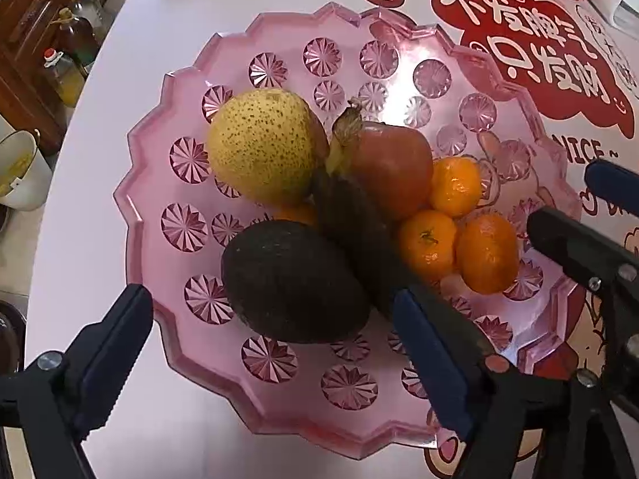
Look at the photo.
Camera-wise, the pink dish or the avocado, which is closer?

The avocado

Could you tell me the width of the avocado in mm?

~56 millimeters

